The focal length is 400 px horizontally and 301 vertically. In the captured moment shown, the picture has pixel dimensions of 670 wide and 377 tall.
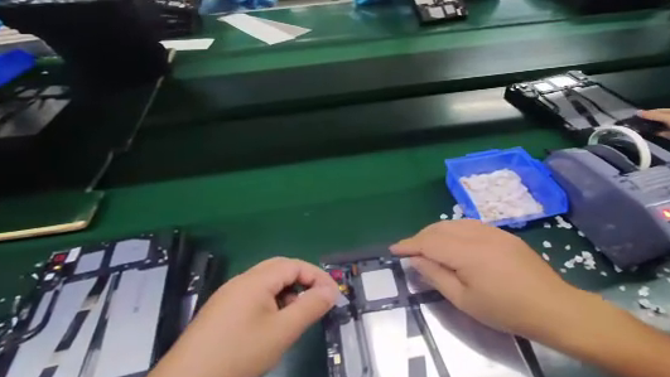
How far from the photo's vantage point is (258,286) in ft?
0.996

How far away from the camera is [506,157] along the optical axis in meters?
0.571

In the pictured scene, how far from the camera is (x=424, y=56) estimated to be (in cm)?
106.2

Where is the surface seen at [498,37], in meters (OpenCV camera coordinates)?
(0.484, -0.589, 1.067)

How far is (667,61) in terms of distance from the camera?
0.937m

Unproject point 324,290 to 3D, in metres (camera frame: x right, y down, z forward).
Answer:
(-0.006, 0.099, 0.326)

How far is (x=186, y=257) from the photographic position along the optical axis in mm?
523

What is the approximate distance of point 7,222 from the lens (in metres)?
1.003

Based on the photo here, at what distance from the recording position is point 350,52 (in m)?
1.088

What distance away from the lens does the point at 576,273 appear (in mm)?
486

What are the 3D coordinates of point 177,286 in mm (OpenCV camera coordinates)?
(-171, 139, 499)

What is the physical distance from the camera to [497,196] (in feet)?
1.867
